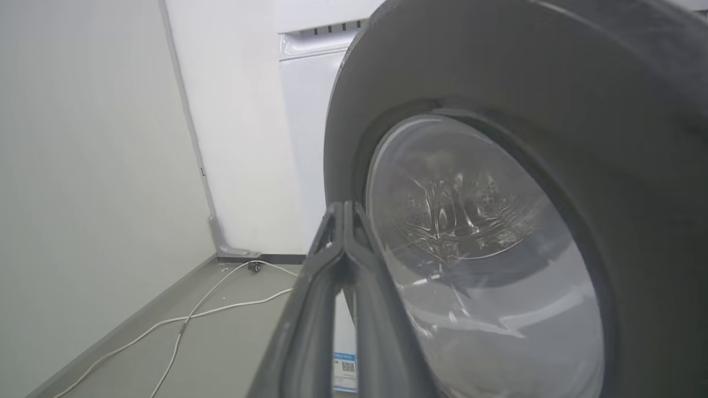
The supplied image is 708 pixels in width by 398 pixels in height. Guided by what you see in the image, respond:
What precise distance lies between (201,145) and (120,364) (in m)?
0.842

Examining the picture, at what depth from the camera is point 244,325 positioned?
0.948 meters

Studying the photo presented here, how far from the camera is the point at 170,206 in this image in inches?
42.22

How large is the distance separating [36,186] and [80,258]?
0.231 meters

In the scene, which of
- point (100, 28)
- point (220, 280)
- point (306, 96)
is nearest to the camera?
point (306, 96)

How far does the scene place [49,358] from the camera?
676 mm

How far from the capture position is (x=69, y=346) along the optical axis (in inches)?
28.46

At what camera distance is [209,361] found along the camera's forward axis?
0.815m

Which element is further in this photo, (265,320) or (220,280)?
(220,280)

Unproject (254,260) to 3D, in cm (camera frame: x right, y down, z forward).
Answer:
(-46.8, 29.0, 130.0)

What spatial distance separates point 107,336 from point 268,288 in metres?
0.529

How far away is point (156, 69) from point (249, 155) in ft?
1.486

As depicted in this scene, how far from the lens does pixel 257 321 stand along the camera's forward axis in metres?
0.964

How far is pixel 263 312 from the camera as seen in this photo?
3.305ft

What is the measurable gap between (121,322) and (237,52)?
40.37 inches

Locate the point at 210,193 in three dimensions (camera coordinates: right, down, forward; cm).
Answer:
(-66.6, -2.5, 127.3)

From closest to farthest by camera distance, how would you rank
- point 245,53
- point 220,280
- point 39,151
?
point 39,151, point 245,53, point 220,280

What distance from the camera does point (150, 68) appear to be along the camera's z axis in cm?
96.6

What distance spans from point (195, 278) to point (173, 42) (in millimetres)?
1011

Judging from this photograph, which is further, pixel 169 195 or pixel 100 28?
pixel 169 195

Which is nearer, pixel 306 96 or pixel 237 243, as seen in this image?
pixel 306 96

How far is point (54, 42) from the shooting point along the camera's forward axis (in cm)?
67.1

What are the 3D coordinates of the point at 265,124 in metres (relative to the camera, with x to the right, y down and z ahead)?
(-0.358, -0.298, 1.105)
